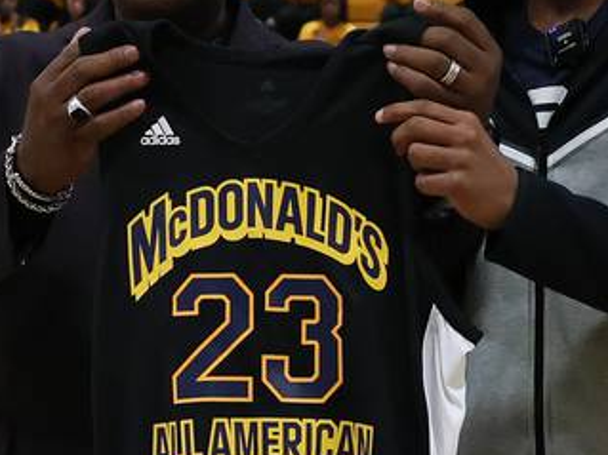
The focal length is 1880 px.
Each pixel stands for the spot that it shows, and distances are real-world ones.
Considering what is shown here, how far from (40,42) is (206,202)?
14.7 inches

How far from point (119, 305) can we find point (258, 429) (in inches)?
8.5

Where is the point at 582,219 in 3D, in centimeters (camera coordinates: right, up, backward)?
(28, 1, -186)

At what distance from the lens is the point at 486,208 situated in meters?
1.87

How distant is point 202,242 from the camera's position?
214cm

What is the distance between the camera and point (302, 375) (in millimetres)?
2101

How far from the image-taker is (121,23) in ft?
6.92

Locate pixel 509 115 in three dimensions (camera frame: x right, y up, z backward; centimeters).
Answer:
(23, 12, -206)

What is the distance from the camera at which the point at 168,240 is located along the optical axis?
2.14 metres

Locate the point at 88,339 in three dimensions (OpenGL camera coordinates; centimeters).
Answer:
(-25, -13, -226)

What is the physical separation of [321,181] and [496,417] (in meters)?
0.33

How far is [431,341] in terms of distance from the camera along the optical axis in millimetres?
2090

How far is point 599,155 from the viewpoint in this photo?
78.8 inches

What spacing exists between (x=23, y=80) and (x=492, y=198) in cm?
72

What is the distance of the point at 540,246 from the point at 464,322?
214mm

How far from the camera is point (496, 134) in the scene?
206 cm

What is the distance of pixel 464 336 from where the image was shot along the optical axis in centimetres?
203

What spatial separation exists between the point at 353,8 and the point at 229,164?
12692 mm
